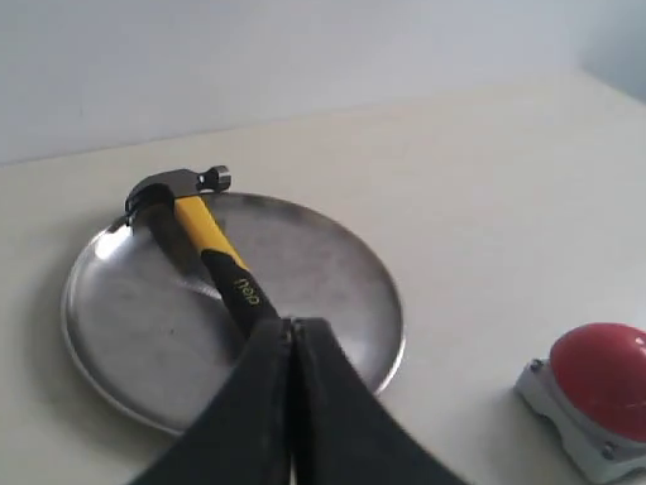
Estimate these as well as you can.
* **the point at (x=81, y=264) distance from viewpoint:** 47 centimetres
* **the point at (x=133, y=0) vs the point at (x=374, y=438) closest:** The point at (x=374, y=438)
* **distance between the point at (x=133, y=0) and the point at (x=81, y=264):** 24 centimetres
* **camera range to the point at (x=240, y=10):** 60 centimetres
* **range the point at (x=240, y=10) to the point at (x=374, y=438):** 59 centimetres
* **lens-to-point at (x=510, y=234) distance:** 62 centimetres
